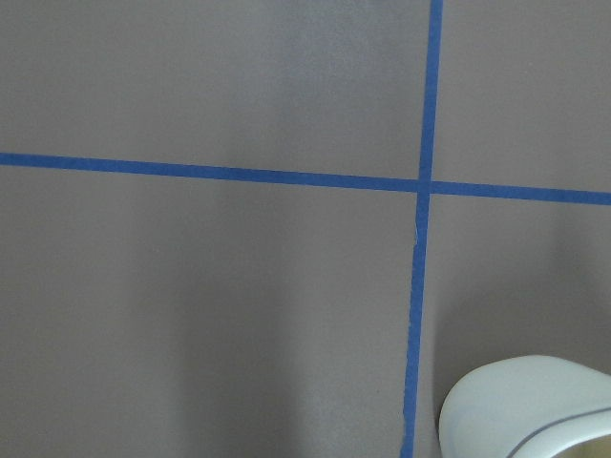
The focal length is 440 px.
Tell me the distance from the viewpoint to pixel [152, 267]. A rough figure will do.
The z-distance from the camera to pixel [152, 267] is 354 mm.
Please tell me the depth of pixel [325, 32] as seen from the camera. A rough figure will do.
Pixel [325, 32] appears at a camera distance of 355 mm.
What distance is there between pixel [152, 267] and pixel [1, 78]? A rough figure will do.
In the real scene, pixel [152, 267] and pixel [1, 78] are separated by 200 mm, point to point.
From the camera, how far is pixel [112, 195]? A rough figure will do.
Relative to the camera, pixel [112, 195] sits at a depth of 356 mm.
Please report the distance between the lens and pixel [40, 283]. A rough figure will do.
In this image, the depth of pixel [40, 283] is roughly 355 mm.
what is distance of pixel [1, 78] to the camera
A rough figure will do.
The camera sees pixel [1, 78] at a depth of 361 mm.
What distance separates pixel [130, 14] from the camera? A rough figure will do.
Pixel [130, 14] appears at a camera distance of 359 mm.
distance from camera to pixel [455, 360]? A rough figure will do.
The picture puts pixel [455, 360] at a depth of 346 mm.
